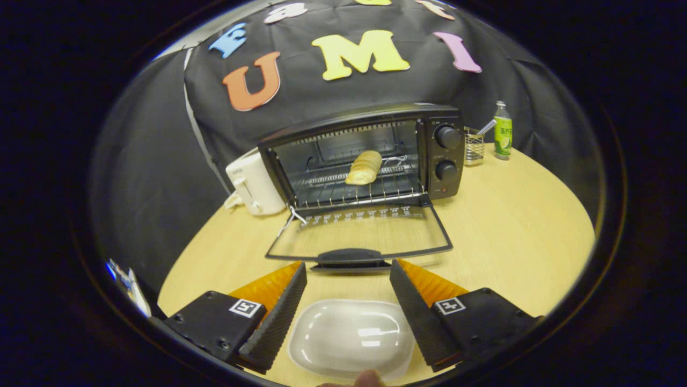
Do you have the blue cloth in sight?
No.
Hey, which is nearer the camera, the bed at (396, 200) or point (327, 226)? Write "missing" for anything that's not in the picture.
missing
